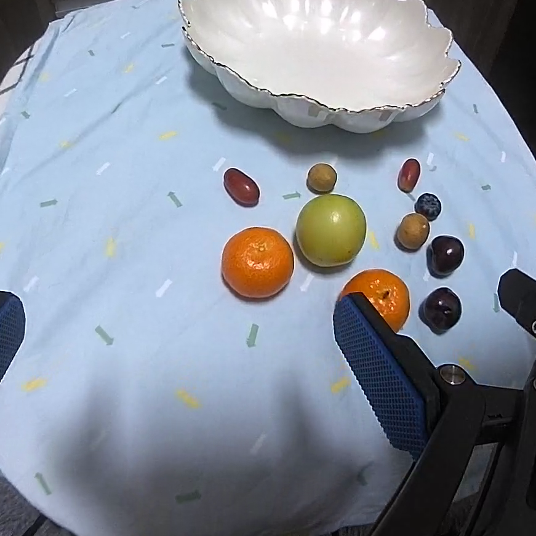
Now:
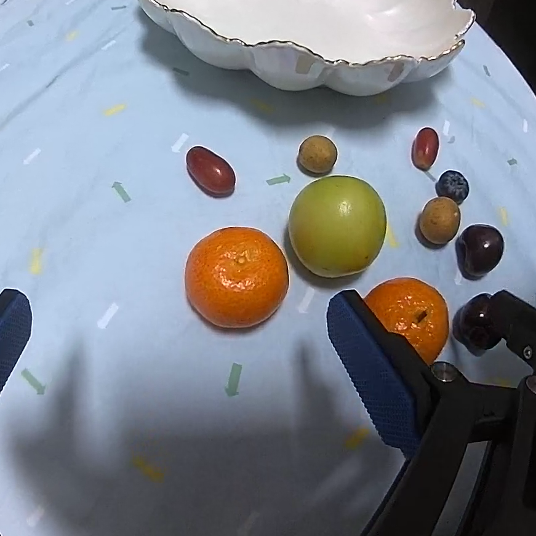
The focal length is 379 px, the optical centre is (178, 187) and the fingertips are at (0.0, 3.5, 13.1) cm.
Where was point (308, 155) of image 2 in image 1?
[314, 178]
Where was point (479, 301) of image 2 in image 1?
[438, 293]
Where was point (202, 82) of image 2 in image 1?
[237, 116]
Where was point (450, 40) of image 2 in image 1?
[435, 87]
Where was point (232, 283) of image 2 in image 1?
[255, 263]
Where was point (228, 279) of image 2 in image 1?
[252, 261]
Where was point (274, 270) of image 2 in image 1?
[284, 256]
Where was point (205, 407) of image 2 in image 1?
[231, 354]
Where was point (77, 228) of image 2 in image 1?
[141, 224]
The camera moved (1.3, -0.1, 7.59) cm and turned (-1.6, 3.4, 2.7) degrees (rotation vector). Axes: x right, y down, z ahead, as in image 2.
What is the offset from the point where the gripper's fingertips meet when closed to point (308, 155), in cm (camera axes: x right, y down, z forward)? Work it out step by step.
In image 1: (314, 178)
Lens distortion: too large to triangulate
Depth by eye ~ 20.8 cm
Right of the camera ~ 7.5 cm
Down from the camera ~ -1.8 cm
Offset = (right, down, depth) - fingertips = (7.5, -1.8, 20.8) - (0.0, 3.5, 13.1) = (7.5, -5.3, 7.7) cm
Between the fingers? no
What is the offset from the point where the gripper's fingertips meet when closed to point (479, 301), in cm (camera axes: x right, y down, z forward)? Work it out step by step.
In image 1: (438, 293)
Lens distortion: too large to triangulate
Depth by eye ~ 14.1 cm
Right of the camera ~ 15.3 cm
Down from the camera ~ 5.8 cm
Offset = (right, down, depth) - fingertips = (15.3, 5.8, 14.1) - (0.0, 3.5, 13.1) = (15.3, 2.3, 1.0) cm
Between the fingers? no
